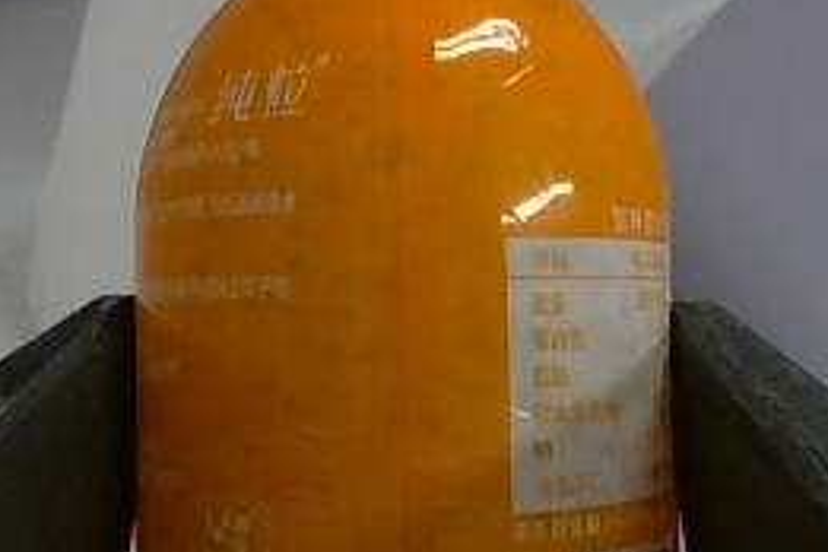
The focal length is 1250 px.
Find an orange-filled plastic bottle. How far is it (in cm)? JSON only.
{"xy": [407, 528], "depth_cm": 11.2}
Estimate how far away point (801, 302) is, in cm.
75.1
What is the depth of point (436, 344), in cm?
11.5
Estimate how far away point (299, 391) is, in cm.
11.6
